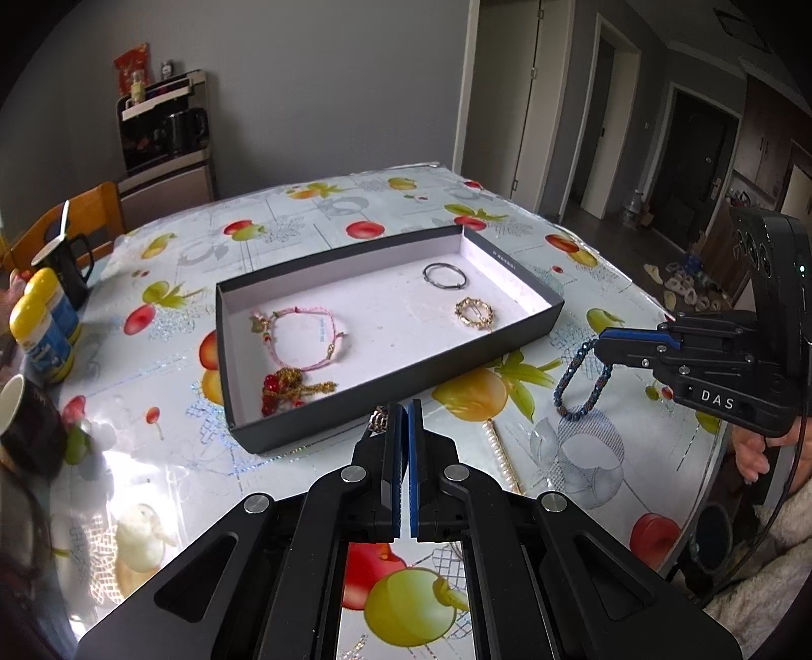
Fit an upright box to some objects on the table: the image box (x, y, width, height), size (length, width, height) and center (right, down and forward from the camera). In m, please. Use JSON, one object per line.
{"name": "shallow black box", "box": [216, 226, 348, 227], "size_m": [0.303, 0.180, 0.040], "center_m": [-0.018, -0.021, 0.277]}

